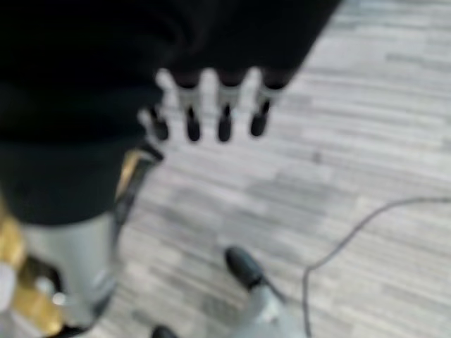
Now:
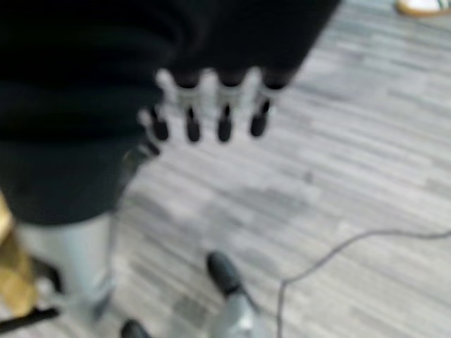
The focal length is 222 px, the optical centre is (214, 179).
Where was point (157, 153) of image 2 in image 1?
[161, 158]
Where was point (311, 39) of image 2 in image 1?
on the gripper
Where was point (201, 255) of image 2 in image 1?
[219, 252]
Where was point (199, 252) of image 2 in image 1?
[216, 249]
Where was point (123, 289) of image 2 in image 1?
[147, 297]
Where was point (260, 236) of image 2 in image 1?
[276, 225]
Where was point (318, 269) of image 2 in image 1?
[342, 250]
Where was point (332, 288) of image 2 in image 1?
[359, 267]
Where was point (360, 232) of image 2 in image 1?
[380, 205]
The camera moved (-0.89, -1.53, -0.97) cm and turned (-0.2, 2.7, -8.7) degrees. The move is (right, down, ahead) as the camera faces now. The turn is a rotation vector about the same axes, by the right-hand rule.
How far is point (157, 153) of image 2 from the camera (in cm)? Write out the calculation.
Match in image 1: (161, 158)
Lens distortion: small
Corrected for the turn = (161, 158) rotated by (0.2, -2.7, 8.7) degrees = (154, 148)
Shift in y = 148 − 153 = -5 px, too small to triangulate
Depth ≈ 76.2 cm
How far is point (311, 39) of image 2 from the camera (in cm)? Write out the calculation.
Match in image 1: it moves with the camera, so can't triangulate
Depth ≈ 10.2 cm
